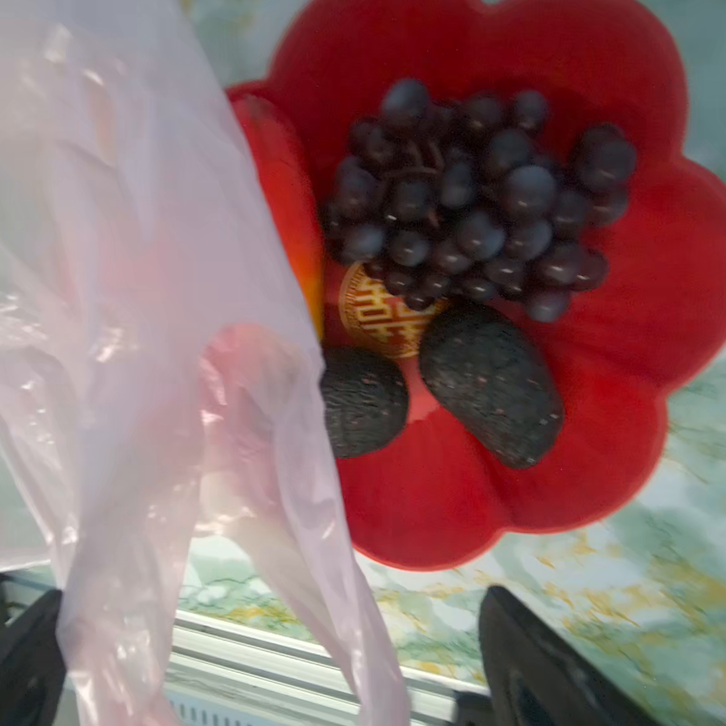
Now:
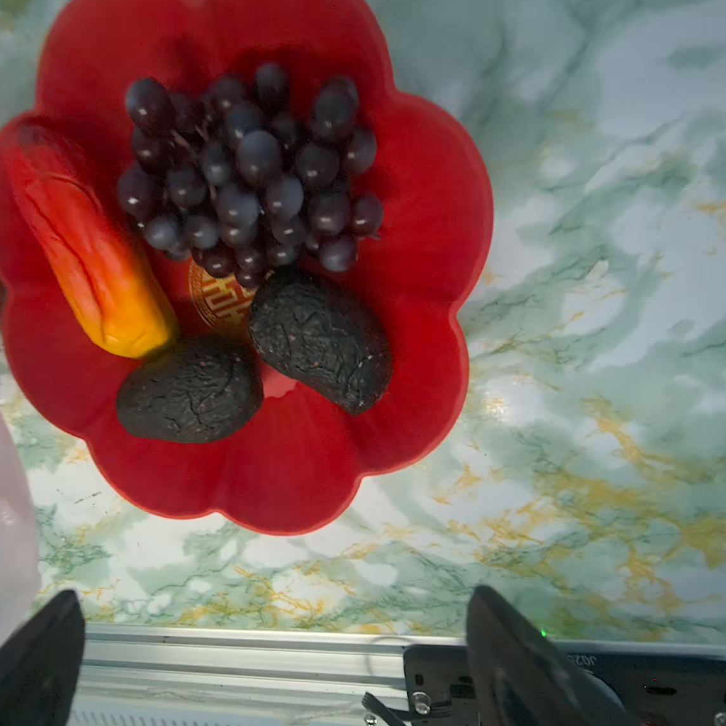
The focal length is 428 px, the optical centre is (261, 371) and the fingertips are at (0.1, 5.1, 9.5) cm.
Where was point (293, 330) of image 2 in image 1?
[485, 371]
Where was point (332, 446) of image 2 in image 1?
[473, 493]
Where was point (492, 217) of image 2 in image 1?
out of view
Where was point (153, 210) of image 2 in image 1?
[367, 214]
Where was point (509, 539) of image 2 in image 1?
[605, 615]
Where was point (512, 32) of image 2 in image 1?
out of view
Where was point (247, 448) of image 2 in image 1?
[376, 472]
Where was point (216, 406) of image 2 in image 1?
[368, 426]
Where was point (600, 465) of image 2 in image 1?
[725, 565]
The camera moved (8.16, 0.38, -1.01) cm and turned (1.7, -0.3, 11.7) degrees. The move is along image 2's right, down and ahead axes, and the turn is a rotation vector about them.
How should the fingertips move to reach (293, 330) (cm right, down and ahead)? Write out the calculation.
In image 1: (485, 371)
Lens distortion: small
With the camera's turn undone = (485, 371) rotated by (-1.7, 0.3, -11.7) degrees = (484, 338)
Parallax in x = 484 - 293 = 191 px
Pixels from centre = 484 - 261 = 223 px
Depth = (focal length * move right - pixels from centre * move ahead) / parallax = (428 * 8.16 - 223 * (-1.01)) / 191 = (3492.48 - (-225.23)) / 191 = 3717.71 / 191 = 19.5 cm
Right of the camera = (x - centre x) * depth / focal length = (293 - 261) * 19.5 / 428 = 1.5 cm
Down from the camera = (y - centre y) * depth / focal length = (330 - 371) * 19.5 / 428 = -1.9 cm
From the fingertips = (right, down, depth) - fingertips = (1.5, -1.9, 19.5) - (0.1, 5.1, 9.5) = (1.4, -7.0, 10.0) cm
Is that point where the fingertips would close? no
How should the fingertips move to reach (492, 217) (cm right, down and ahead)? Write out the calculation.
In image 1: out of view, so can't triangulate
Estimated depth ≈ 16.8 cm
Right of the camera ≈ 9.0 cm
Down from the camera ≈ -5.6 cm
From the fingertips = (right, down, depth) - fingertips = (9.0, -5.6, 16.8) - (0.1, 5.1, 9.5) = (8.9, -10.7, 7.3) cm
Is that point where the fingertips would close? no
